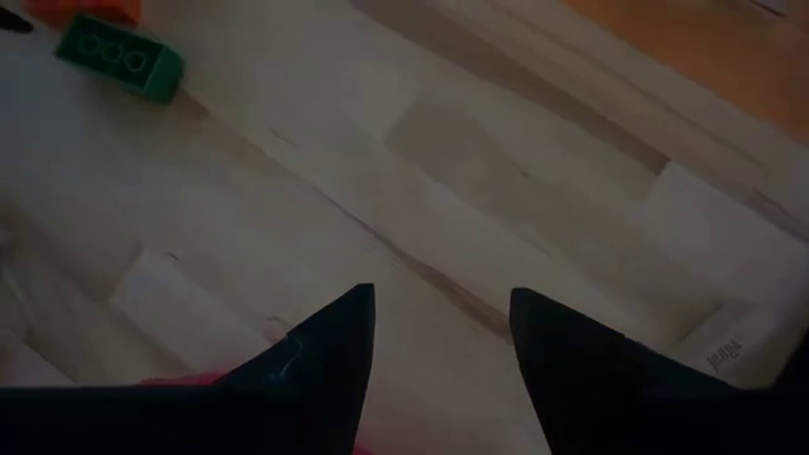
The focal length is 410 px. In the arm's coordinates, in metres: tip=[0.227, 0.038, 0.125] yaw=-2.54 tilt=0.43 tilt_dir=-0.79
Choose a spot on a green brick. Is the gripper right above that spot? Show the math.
Green brick: pixel (105, 48)
Going straight down, the gripper lands at: (445, 275)
Offset right in the image: about -0.206 m
Offset up in the image: about 0.139 m
Image right, in the arm's axes = (cos(yaw), sin(yaw)) = (cos(-2.54), sin(-2.54)) = (-0.824, -0.566)
Image up, in the arm's axes = (-sin(yaw), cos(yaw)) = (0.566, -0.824)
Move = offset right * image right + offset up * image up = -0.206 * (-0.824, -0.566) + 0.139 * (0.566, -0.824) = (0.248, 0.002) m
Target = tip + move = (0.227, 0.038) + (0.248, 0.002) = (0.475, 0.040) m
Length of the move = sqrt(0.248^2 + 0.002^2) = 0.248 m
Lined up (within 0.02 m)? 0.248 >= 0.02, so no
